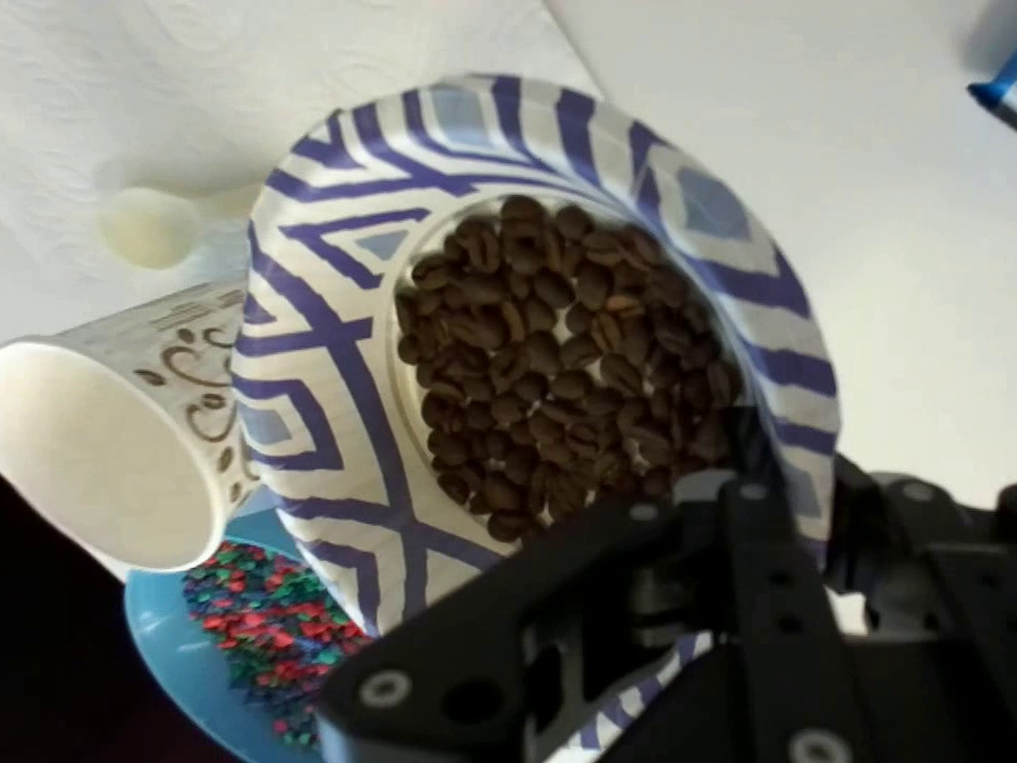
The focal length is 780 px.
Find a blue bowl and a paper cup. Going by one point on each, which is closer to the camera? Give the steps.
Blue bowl: pixel (180, 655), depth ≈ 40.0 cm
Paper cup: pixel (105, 404), depth ≈ 27.2 cm
Depths: 27.2 < 40.0
Closer: paper cup
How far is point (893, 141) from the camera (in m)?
0.236
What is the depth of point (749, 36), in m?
0.234
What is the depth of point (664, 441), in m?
0.174
